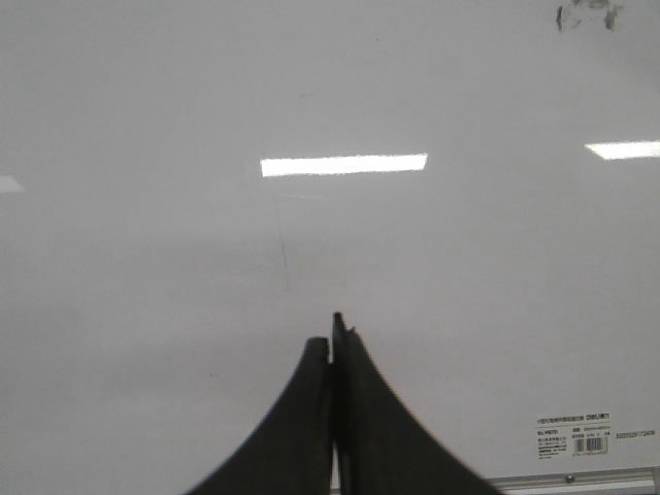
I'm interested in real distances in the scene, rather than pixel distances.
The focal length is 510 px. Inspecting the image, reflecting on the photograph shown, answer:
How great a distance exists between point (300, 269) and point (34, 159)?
0.173 meters

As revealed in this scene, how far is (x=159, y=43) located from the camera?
30.6 centimetres

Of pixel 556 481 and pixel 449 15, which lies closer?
pixel 449 15

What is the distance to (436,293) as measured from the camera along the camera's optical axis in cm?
32.6

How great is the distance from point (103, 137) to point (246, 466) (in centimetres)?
28.5

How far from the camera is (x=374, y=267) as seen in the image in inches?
12.69

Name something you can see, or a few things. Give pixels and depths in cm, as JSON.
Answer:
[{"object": "whiteboard", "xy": [156, 268], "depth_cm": 31.6}, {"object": "small printed label", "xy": [576, 434], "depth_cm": 34.2}]

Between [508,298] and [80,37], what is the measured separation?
0.308 metres

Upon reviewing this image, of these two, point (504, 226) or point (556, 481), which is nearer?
point (504, 226)

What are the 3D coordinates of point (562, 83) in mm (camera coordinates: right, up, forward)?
(147, 95, 319)

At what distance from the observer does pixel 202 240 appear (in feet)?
1.037

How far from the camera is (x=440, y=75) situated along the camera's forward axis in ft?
1.034

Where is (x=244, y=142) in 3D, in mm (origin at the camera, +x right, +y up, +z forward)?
(-50, 57, 313)

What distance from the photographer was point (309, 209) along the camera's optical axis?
31.8 centimetres

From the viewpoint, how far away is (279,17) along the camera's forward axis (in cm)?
30.9

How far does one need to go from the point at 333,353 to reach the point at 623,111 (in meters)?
0.300

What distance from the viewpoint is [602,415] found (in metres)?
0.341

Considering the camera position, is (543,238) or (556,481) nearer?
(543,238)
